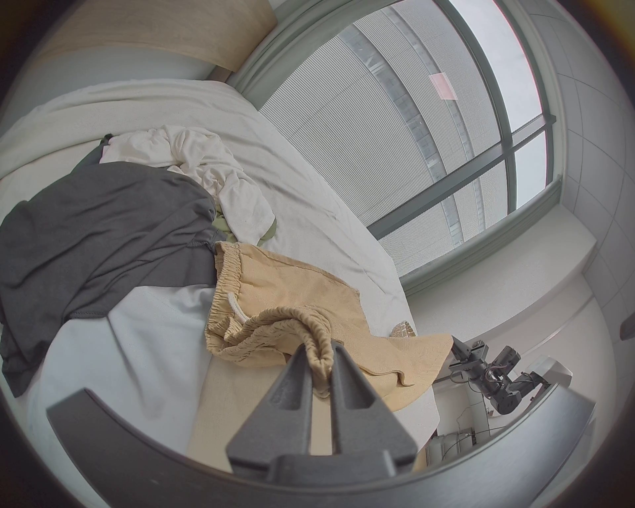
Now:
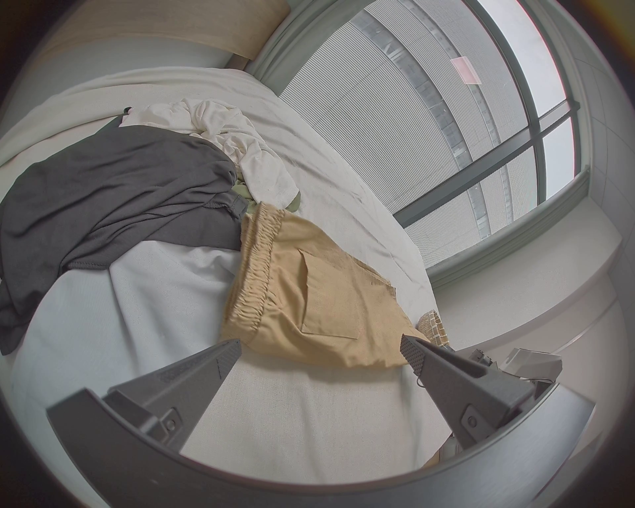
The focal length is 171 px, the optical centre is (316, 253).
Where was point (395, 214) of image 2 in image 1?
[369, 227]
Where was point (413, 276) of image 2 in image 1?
[387, 288]
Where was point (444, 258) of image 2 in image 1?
[417, 266]
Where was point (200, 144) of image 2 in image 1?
[180, 180]
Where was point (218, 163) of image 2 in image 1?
[198, 202]
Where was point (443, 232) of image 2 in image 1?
[415, 242]
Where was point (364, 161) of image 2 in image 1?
[340, 176]
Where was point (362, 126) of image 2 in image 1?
[339, 142]
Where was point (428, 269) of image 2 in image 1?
[402, 277]
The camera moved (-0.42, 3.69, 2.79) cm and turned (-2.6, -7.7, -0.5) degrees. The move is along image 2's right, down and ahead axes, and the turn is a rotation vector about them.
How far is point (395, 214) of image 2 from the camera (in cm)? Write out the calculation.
In image 1: (369, 227)
Lens distortion: small
Without the rotation = (369, 227) rotated by (2.6, 7.7, 0.5) degrees = (396, 218)
Parallax in y = 218 - 214 = 4 px, too small to triangulate
Estimated depth ≈ 144.8 cm
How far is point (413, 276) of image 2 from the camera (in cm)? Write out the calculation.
In image 1: (387, 288)
Lens distortion: too large to triangulate
Estimated depth ≈ 84.3 cm
